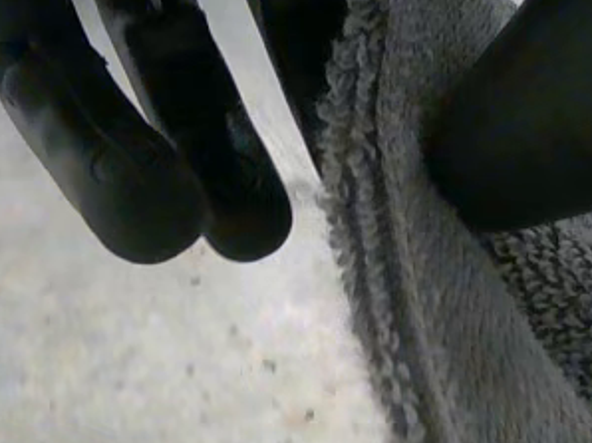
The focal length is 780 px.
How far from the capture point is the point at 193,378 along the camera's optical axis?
715mm

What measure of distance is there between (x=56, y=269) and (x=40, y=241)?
0.056 m

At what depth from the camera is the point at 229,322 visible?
75.6 cm

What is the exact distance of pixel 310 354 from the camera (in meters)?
0.709

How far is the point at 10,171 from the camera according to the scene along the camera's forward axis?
3.314 ft

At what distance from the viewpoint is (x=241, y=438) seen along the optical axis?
2.158 feet

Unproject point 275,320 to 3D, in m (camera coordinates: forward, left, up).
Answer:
(0.747, 0.019, -0.095)

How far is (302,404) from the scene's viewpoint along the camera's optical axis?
670 mm

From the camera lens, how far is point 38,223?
3.028ft

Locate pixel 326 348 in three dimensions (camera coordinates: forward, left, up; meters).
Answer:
(0.711, -0.029, -0.117)

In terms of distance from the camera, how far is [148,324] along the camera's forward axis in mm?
774

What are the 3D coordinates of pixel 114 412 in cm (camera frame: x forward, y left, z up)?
(70.3, 16.1, -17.1)

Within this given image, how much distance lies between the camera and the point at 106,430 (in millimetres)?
690
